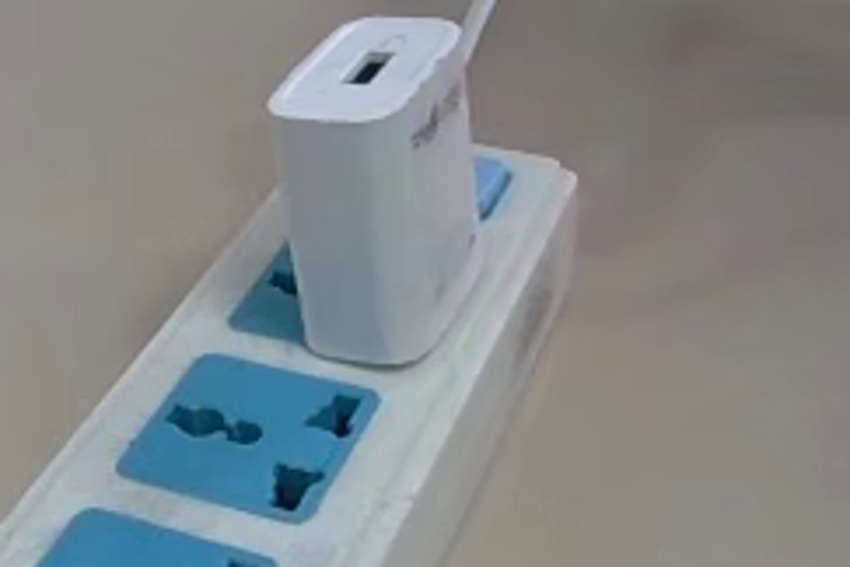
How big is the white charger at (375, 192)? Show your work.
Actual span ≈ 5.7 cm
Edge pixels: (363, 22), (389, 364)
Apparent span = √((389 - 363)² + (364 - 22)²) = 343 px
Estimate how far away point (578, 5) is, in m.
0.407
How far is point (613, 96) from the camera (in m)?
0.366
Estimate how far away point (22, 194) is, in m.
0.338
